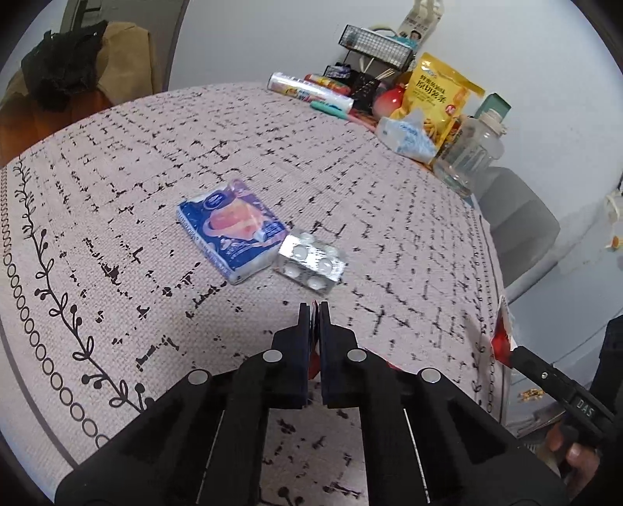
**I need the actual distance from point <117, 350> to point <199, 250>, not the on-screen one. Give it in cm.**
8.7 cm.

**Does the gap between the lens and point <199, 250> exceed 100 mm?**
Yes.

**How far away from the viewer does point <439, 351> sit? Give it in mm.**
169 mm.

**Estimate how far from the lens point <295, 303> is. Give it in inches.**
6.0 in.

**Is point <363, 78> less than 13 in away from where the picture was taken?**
No.

